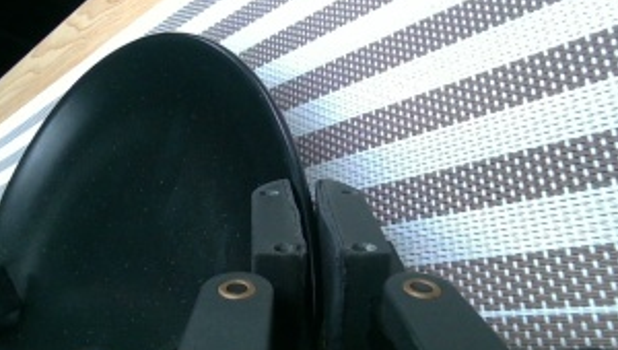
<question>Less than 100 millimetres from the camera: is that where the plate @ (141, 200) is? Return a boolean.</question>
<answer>false</answer>
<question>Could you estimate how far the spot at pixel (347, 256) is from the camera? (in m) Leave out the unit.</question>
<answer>0.074</answer>
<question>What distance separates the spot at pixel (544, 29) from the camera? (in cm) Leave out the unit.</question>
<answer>11.0</answer>
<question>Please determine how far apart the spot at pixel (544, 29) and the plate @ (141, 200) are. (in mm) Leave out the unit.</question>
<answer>151</answer>
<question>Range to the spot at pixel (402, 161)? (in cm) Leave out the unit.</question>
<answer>12.2</answer>
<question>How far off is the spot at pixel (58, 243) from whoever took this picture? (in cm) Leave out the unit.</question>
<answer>20.9</answer>
